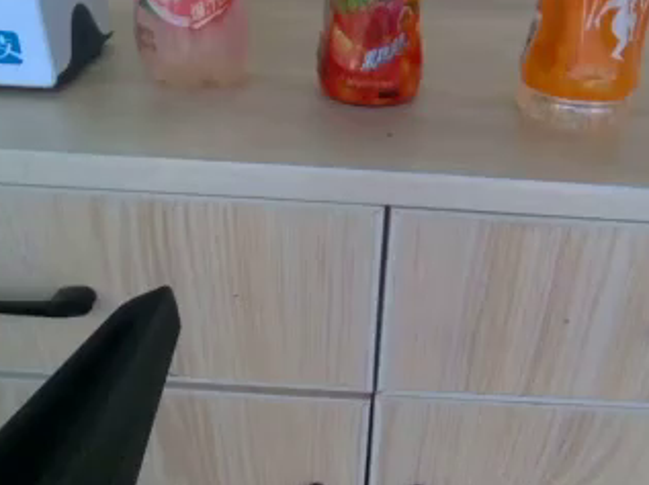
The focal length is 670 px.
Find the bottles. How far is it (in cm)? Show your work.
Location: (371, 27)
Opposite edges: (322, 35), (420, 35)
Size in pixels = 420 - 322 = 98 px
Physical size ≈ 5.1 cm
Distance from the camera = focal length · physical size / size in pixels = 670 · 5.1 / 98 = 34.9 cm
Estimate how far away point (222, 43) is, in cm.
34.8
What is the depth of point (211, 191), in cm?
29.8
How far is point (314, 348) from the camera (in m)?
0.356
